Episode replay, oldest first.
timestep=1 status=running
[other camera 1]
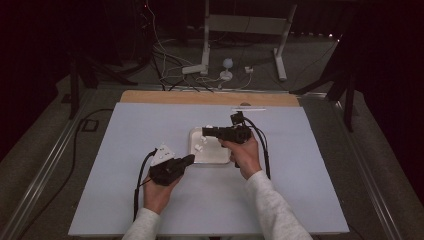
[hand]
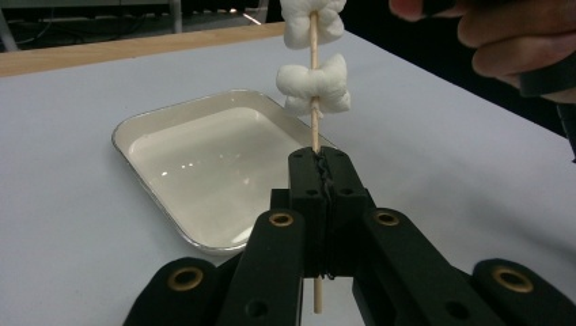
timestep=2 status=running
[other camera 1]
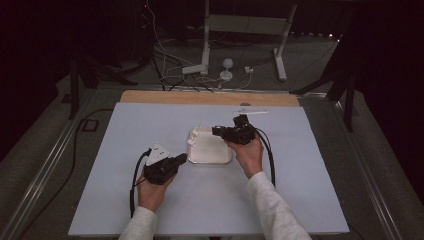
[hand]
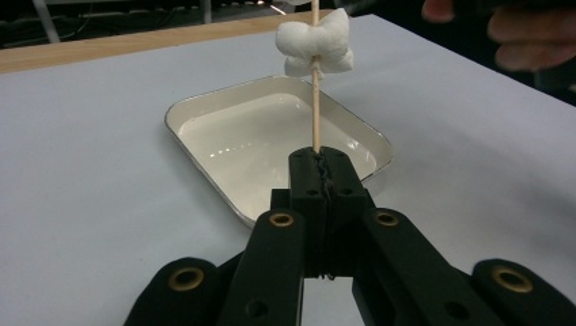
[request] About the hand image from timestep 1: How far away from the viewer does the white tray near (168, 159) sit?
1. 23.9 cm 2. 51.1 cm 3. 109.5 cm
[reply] 1.
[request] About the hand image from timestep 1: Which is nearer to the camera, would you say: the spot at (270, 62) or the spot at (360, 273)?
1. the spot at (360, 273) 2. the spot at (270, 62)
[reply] 1.
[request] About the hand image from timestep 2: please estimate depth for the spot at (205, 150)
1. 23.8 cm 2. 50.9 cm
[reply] 1.
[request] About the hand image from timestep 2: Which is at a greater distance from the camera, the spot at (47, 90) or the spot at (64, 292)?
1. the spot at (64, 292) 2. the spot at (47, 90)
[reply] 2.
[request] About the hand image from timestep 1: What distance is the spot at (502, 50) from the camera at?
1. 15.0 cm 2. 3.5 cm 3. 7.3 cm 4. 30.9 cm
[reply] 1.
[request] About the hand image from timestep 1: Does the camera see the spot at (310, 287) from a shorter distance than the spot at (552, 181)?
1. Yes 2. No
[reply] 1.
